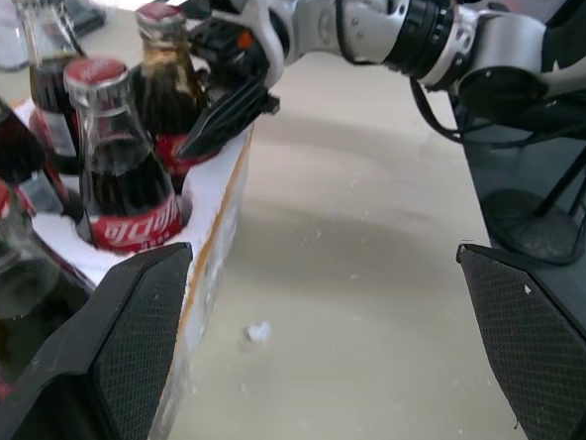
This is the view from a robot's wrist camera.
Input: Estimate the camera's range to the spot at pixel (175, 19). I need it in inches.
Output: 8.6in
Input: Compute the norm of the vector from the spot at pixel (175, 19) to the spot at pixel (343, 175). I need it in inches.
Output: 9.9in
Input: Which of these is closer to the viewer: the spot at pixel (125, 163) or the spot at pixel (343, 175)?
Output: the spot at pixel (125, 163)
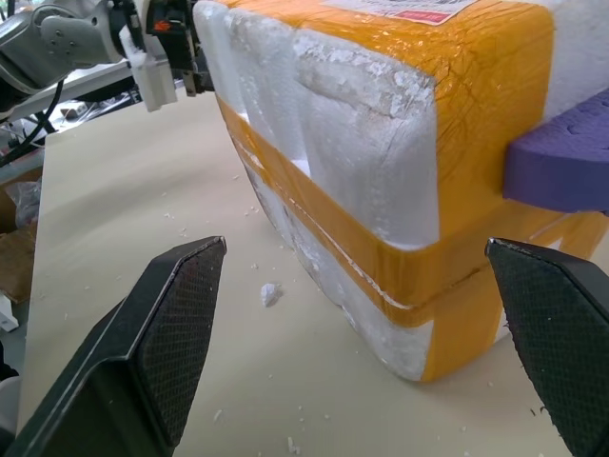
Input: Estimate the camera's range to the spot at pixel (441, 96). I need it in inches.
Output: 3.6in
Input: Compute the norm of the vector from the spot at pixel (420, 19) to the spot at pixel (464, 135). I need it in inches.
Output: 1.4in
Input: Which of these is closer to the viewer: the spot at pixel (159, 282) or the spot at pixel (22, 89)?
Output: the spot at pixel (159, 282)
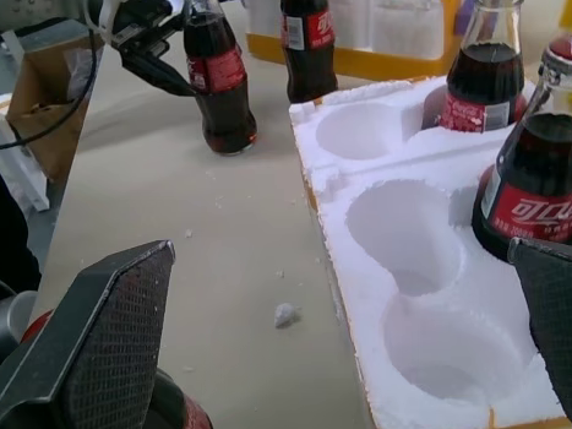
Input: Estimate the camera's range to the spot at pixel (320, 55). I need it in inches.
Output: 19.3in
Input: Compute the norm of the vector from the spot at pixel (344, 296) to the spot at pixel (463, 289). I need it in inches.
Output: 2.9in
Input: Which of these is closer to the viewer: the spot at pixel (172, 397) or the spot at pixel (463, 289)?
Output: the spot at pixel (172, 397)
